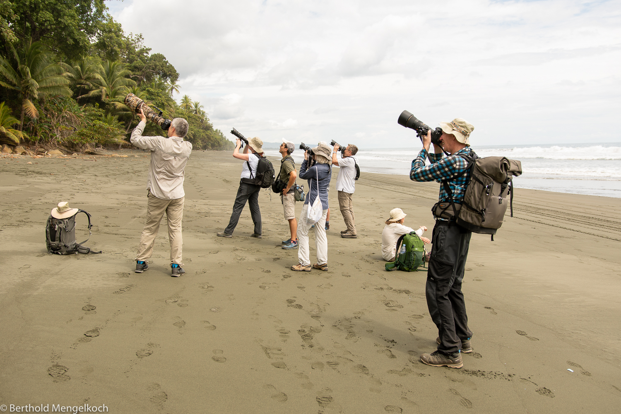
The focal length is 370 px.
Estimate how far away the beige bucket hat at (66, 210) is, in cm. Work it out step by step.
Edges: (51, 210), (78, 210)
True span ≈ 35.1 cm
Span in pixels = 78 - 51 = 27 px
Distance = focal length × true span / span in pixels = 370 × 35.1 / 27 = 481.0 cm
